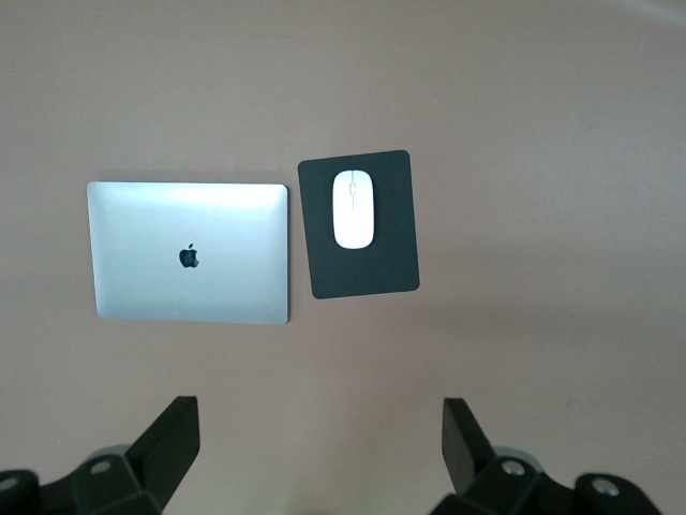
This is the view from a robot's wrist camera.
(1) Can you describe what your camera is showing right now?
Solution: A closed silver laptop lies on a plain beige surface beside a dark mouse pad with a white mouse on it, with two black gripper fingers at the bottom edge.
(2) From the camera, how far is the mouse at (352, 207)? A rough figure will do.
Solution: 0.60 meters
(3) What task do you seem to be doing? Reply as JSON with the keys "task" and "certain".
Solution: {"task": "possibly arranging or picking up computer items on a flat surface", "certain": false}
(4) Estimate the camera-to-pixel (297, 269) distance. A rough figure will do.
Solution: 0.63 meters
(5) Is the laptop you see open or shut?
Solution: The laptop is shut.
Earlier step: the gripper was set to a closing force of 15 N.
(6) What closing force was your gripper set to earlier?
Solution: 15 N
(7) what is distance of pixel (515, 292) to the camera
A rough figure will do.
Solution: 0.63 meters
